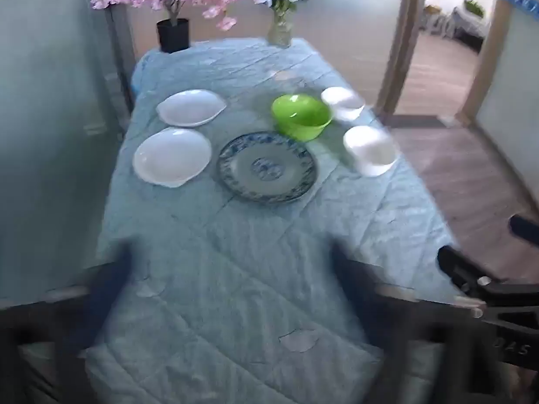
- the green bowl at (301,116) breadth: 123mm
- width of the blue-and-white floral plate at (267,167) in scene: 183mm
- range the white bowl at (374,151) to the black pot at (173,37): 760mm
